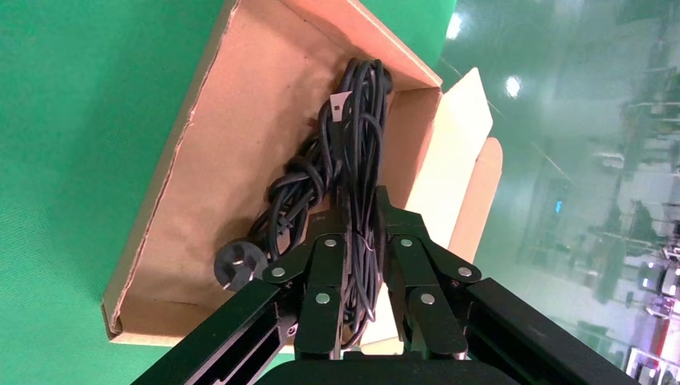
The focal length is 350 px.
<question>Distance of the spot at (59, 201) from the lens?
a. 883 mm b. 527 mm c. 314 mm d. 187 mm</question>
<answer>d.</answer>
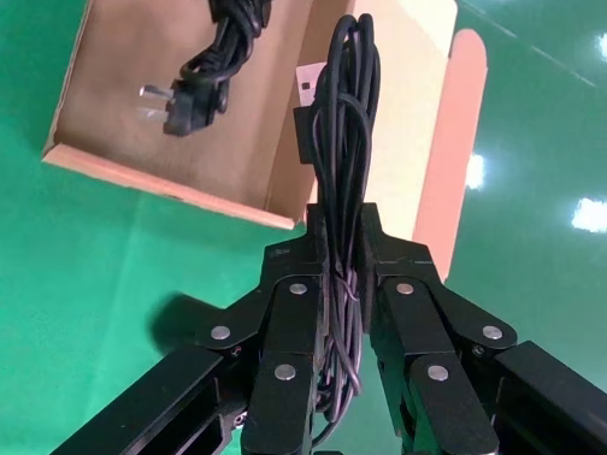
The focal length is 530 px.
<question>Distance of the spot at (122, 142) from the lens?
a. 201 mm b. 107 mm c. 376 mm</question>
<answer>c.</answer>
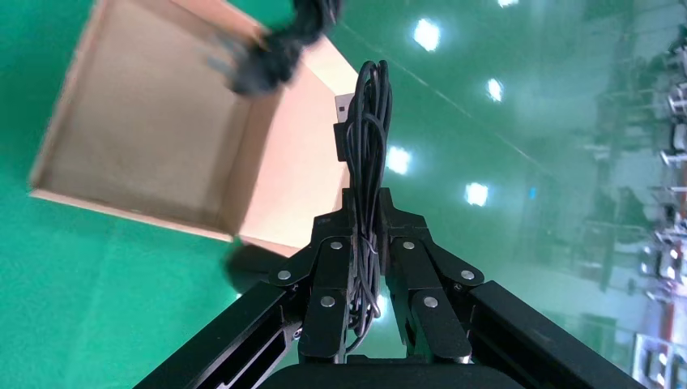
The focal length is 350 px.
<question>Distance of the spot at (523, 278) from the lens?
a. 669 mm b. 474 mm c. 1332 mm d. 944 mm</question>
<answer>d.</answer>
